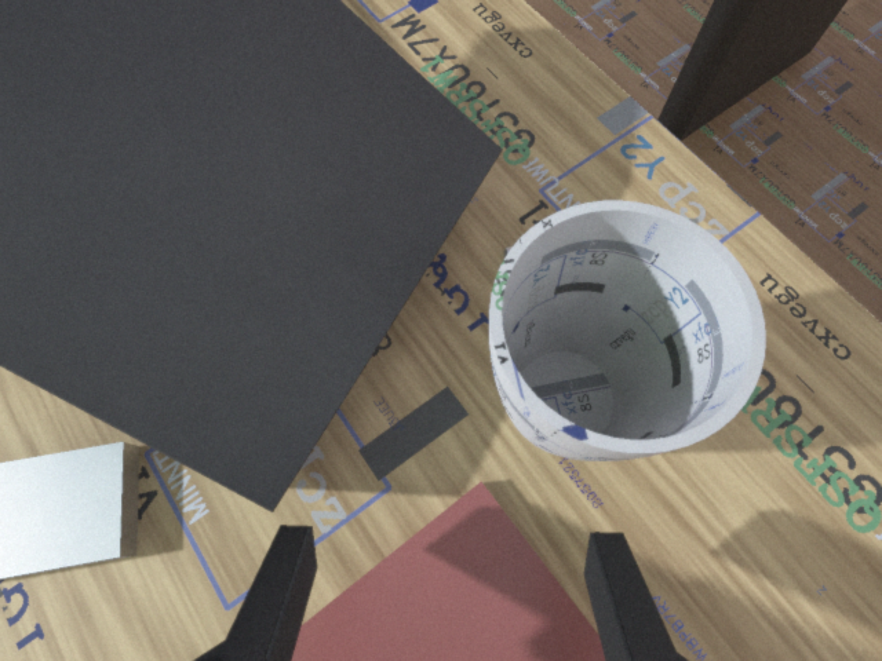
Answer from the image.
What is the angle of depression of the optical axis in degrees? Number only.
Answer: 70
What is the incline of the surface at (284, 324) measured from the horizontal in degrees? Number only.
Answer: 31
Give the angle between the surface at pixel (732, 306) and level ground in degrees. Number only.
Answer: 88
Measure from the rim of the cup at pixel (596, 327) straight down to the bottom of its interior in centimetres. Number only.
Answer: 7
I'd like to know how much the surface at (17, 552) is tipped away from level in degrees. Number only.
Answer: 0
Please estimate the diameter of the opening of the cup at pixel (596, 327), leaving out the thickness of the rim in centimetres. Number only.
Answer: 5
